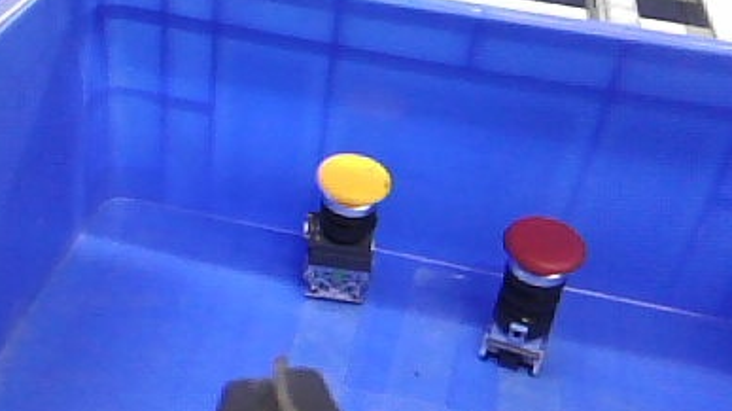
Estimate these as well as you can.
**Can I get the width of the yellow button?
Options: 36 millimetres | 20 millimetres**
36 millimetres

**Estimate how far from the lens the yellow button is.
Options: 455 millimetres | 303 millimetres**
455 millimetres

